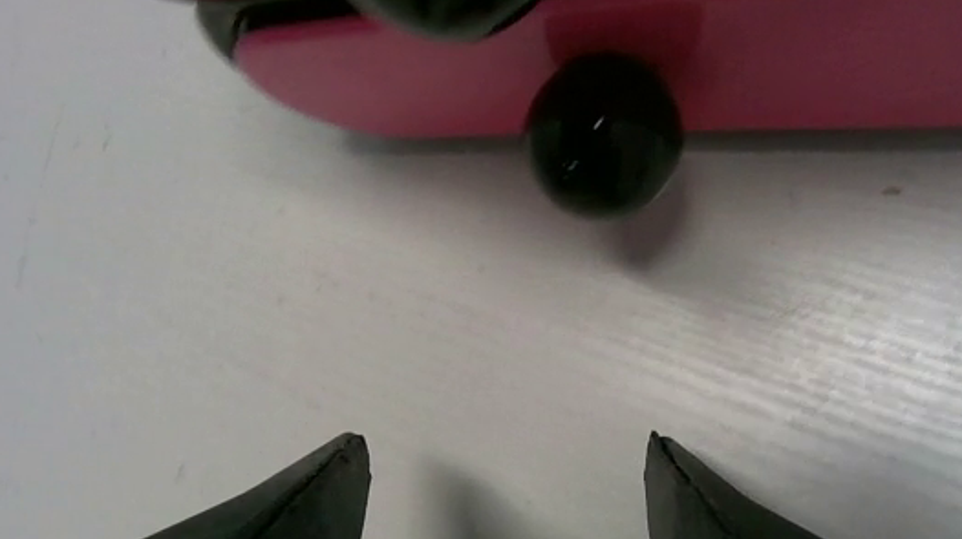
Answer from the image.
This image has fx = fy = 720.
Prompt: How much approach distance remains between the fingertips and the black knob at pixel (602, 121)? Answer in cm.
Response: 3.1cm

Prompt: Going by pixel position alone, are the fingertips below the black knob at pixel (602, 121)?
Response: Yes

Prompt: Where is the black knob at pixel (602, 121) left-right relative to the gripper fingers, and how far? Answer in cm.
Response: Right: 1.8cm

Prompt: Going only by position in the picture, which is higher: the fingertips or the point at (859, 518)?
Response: The fingertips

